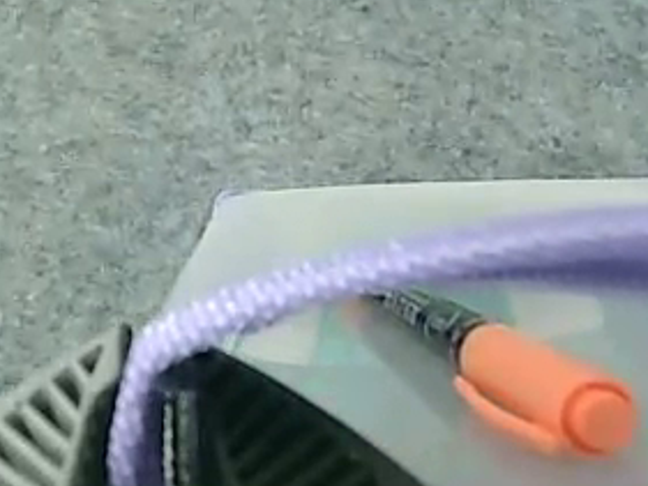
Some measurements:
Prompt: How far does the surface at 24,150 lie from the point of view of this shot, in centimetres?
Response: Around 30.9 centimetres.

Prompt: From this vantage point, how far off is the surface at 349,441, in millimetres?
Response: Around 115 millimetres.

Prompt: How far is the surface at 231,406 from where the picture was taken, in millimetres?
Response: Around 122 millimetres.

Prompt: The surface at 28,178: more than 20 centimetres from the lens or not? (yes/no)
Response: Yes.

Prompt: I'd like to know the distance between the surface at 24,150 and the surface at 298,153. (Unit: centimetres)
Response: Around 8.5 centimetres.

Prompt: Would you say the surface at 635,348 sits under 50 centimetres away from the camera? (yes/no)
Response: Yes.

